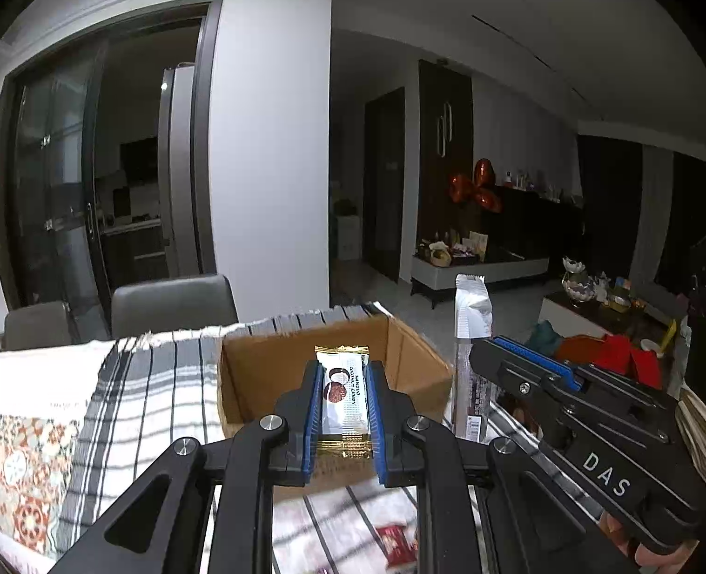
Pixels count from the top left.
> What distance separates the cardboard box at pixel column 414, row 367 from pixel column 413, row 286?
242.1 cm
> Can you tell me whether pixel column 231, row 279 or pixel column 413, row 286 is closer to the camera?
Pixel column 231, row 279 sits closer.
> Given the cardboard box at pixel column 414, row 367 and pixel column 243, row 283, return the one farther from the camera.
Pixel column 243, row 283 is the farther one.
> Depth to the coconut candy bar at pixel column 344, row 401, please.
Somewhere near 10.4 cm.
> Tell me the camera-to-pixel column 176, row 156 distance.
116.5 cm.
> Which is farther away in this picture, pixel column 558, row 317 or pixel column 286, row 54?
Pixel column 558, row 317, by depth.
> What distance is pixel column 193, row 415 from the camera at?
Roughly 36.8 cm from the viewpoint.
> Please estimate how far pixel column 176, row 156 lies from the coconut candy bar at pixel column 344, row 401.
Roughly 157.3 cm.
